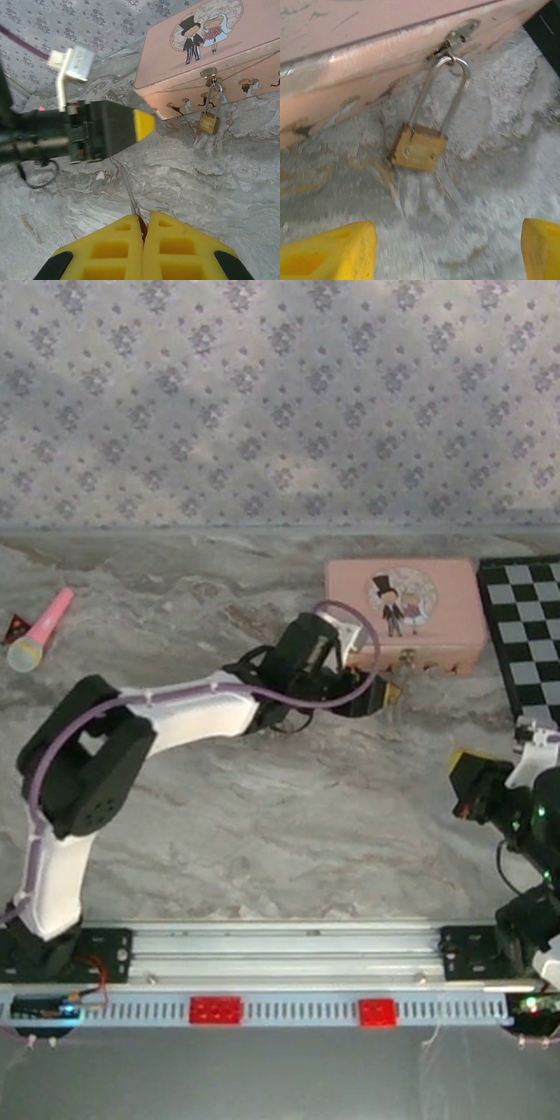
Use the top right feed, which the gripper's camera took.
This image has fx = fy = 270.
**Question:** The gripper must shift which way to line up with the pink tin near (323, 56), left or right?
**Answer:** That's left.

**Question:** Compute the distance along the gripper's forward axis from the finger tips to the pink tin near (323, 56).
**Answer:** Something like 1.8 cm.

